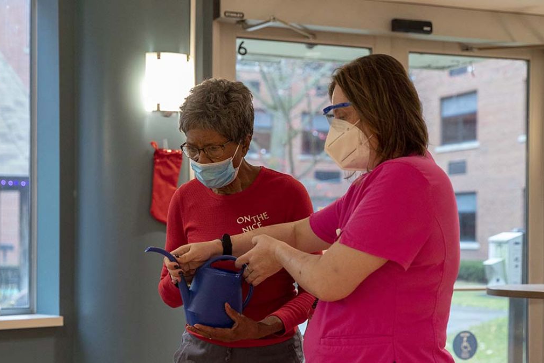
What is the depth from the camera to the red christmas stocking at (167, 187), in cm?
311.7
